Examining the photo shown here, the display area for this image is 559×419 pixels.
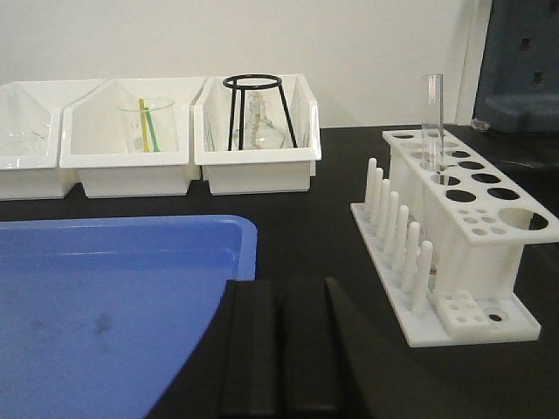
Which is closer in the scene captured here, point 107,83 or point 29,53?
point 107,83

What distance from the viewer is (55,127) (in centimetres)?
53.8

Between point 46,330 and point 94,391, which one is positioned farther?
point 46,330

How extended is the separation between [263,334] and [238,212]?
436 millimetres

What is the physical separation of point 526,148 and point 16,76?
0.851m

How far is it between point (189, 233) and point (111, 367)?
156 millimetres

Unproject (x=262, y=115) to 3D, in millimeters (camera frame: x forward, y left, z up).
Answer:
(606, 26, 113)

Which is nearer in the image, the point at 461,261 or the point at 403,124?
the point at 461,261

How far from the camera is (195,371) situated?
7.7 cm

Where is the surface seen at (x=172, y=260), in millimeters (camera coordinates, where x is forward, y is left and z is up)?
(430, 107, -64)

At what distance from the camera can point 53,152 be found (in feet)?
1.736

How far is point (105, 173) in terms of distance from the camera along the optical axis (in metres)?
0.542

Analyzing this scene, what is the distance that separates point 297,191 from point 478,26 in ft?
1.436

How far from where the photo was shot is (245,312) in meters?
0.095

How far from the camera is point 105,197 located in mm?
567

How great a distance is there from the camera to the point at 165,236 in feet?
1.450

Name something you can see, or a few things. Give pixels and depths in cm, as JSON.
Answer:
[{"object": "rack", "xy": [458, 230], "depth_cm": 29.4}]

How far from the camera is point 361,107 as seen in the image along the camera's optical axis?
797 millimetres
